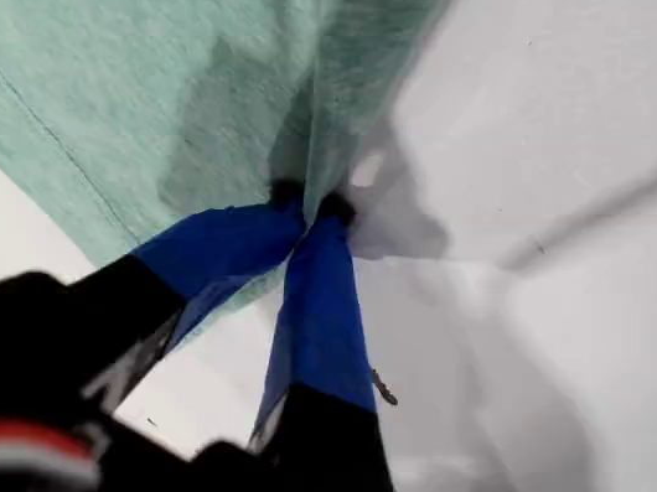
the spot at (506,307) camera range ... 135 mm.
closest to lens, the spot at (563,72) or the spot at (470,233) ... The spot at (563,72).
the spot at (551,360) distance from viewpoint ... 139 mm.
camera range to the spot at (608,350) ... 132 mm.
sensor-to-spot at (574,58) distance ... 103 mm.
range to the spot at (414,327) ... 147 mm.
